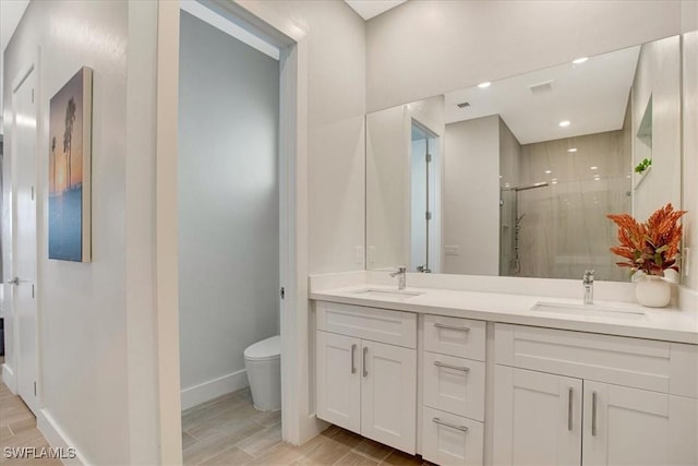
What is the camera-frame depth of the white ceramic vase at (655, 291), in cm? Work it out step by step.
Edge pixels: (634, 290), (671, 290)
Physical span across the view ≈ 16.1 cm
Apparent span = 671 - 634 = 37 px
Focal length ≈ 340 px
Distance = focal length · physical span / apparent span = 340 · 16.1 / 37 = 147.9 cm
